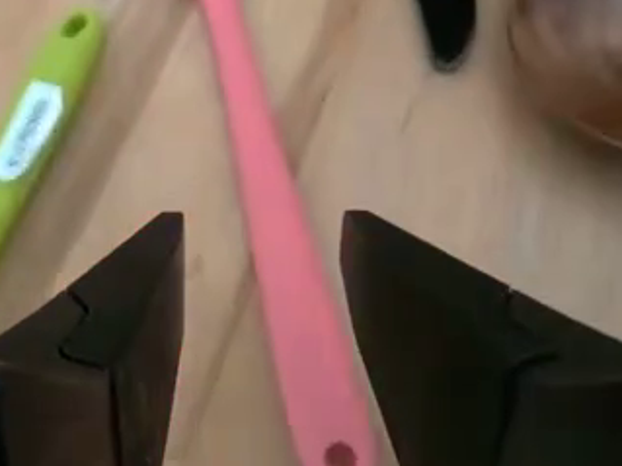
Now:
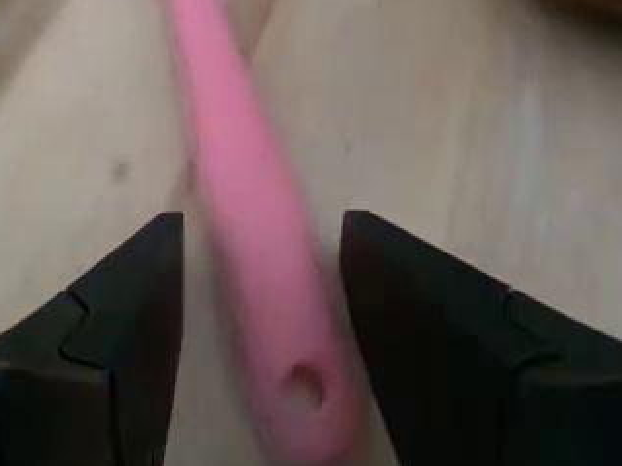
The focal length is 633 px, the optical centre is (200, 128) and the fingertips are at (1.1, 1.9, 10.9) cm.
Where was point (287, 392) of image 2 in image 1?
out of view
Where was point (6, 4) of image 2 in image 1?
[98, 107]
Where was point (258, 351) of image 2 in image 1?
[305, 437]
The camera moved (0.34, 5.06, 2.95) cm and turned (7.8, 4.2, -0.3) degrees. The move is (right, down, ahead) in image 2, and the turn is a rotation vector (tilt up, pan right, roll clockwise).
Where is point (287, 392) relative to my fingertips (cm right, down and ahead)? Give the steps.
In image 1: out of view, so can't triangulate
Estimated depth ≈ 9.9 cm
Right of the camera = (x - centre x) * depth / focal length = (287 - 200) * 9.9 / 633 = 1.4 cm
Down from the camera = (y - centre y) * depth / focal length = (392 - 128) * 9.9 / 633 = 4.1 cm
From the fingertips = (right, down, depth) - fingertips = (1.4, 4.1, 9.9) - (1.1, 1.9, 10.9) = (0.3, 2.2, -1.0) cm
Between the fingers? no
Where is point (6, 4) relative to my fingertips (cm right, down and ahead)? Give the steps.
In image 1: (98, 107)
Lens distortion: small
Without the rotation = (98, 107) rotated by (-7.8, -4.2, 0.3) degrees = (49, 193)
Parallax in y = 193 - 4 = 189 px
Pixels from centre = 193 - 128 = 65 px
Depth = (focal length * move down - pixels from centre * move ahead) / parallax = (633 * 5.06 - 65 * 2.95) / 189 = (3202.98 - 191.75) / 189 = 3011.23 / 189 = 15.9 cm
Right of the camera = (x - centre x) * depth / focal length = (6 - 200) * 15.9 / 633 = -4.9 cm
Down from the camera = (y - centre y) * depth / focal length = (4 - 128) * 15.9 / 633 = -3.1 cm
From the fingertips = (right, down, depth) - fingertips = (-4.9, -3.1, 15.9) - (1.1, 1.9, 10.9) = (-6.0, -5.0, 5.0) cm
Between the fingers? no
